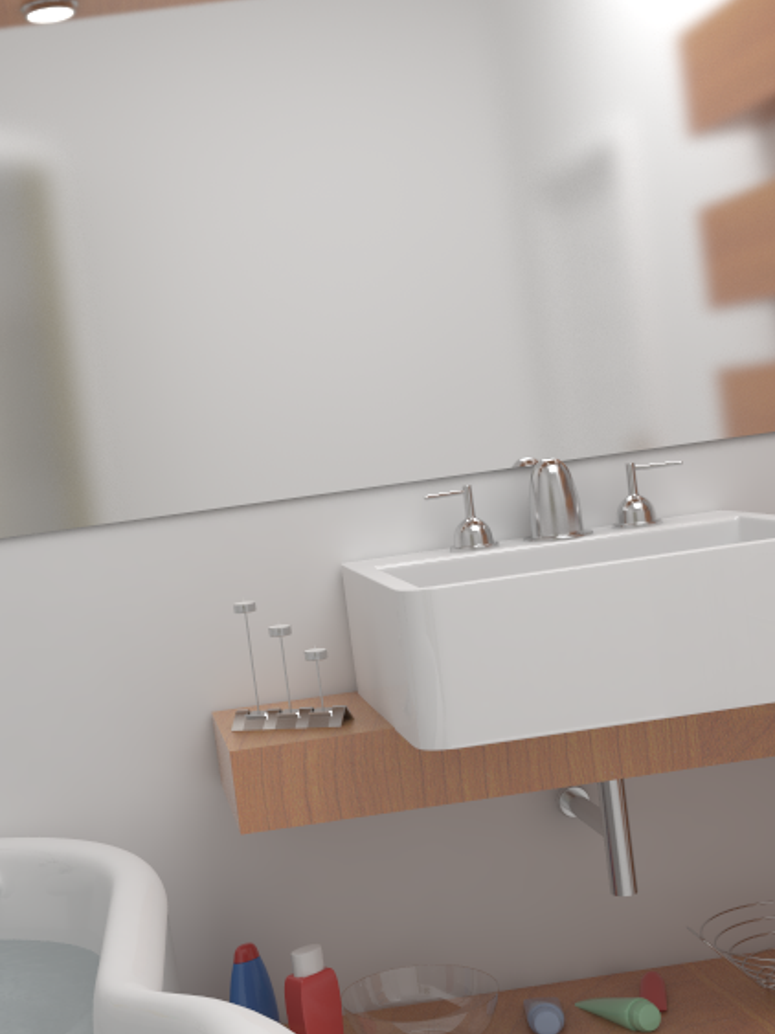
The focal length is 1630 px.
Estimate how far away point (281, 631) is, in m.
2.458
